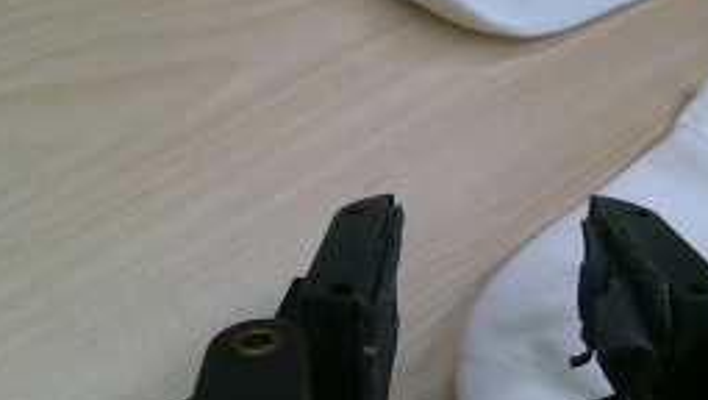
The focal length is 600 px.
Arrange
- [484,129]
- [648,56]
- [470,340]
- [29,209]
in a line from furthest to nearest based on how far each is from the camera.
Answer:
[648,56] > [484,129] > [29,209] > [470,340]

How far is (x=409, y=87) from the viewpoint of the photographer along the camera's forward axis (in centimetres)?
18.7

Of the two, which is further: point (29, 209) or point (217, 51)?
point (217, 51)

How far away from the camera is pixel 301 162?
168mm

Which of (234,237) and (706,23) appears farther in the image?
(706,23)

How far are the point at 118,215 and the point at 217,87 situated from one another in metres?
0.048

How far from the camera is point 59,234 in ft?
0.499

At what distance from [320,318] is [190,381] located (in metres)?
0.070

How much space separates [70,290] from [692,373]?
12.9cm

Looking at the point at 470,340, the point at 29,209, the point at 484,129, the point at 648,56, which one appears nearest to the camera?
the point at 470,340

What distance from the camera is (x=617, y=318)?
0.079 m

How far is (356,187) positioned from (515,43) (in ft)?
0.272

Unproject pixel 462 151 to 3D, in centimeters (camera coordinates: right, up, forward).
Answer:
(3.2, 1.4, 17.3)

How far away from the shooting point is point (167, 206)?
0.158 meters

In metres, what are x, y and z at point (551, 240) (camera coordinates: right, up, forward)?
(0.052, -0.011, 0.153)

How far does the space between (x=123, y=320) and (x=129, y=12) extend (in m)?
0.103

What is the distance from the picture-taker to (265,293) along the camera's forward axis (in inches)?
5.73

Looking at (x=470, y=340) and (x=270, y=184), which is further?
(x=270, y=184)

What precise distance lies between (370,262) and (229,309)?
0.070 m

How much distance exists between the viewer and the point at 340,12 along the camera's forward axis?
0.205 metres

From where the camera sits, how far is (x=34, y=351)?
136 mm

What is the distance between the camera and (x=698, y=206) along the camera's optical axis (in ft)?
0.525

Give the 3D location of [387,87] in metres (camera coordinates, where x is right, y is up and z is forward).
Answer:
(0.011, 0.034, 0.186)
